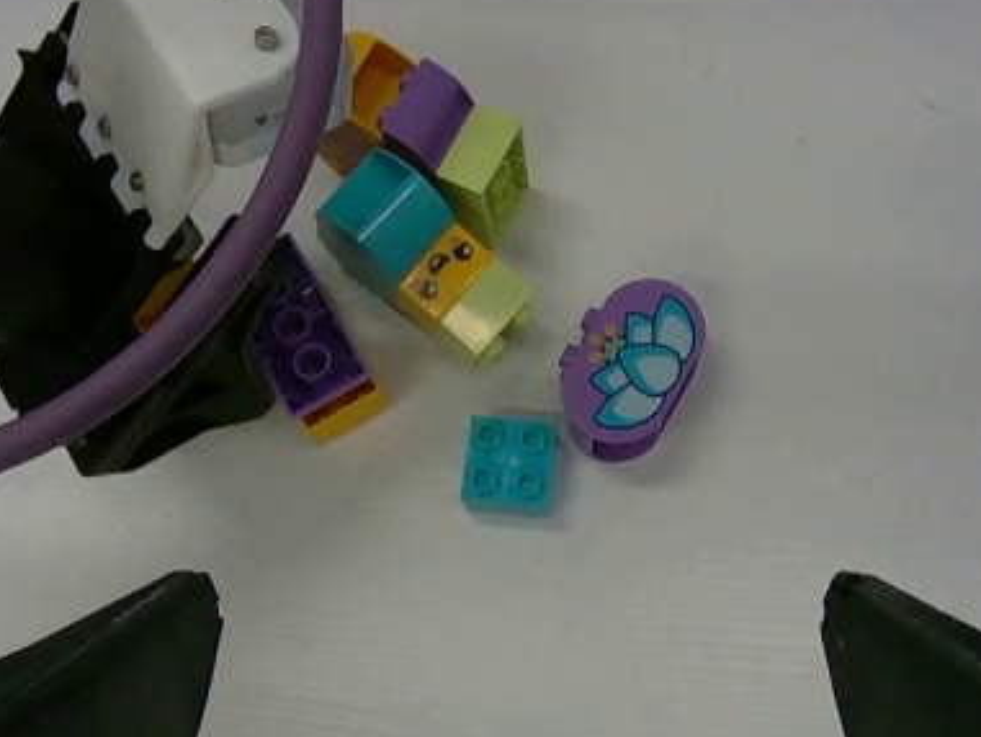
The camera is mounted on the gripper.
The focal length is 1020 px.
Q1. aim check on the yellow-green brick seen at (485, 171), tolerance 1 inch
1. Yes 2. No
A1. 2. No

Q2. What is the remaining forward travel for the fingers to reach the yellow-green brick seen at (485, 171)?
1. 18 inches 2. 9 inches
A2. 2. 9 inches

